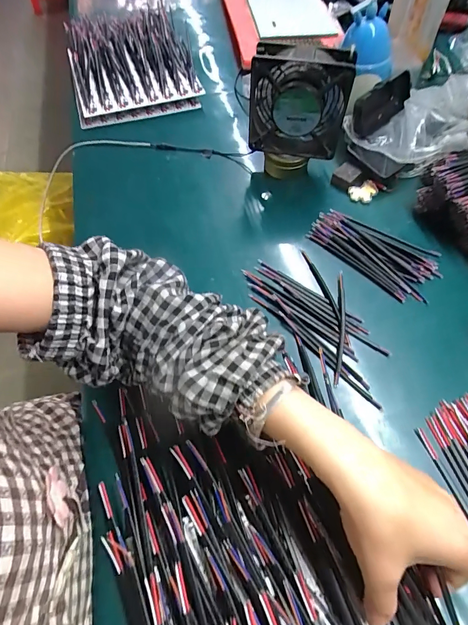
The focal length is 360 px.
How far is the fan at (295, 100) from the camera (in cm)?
46.3
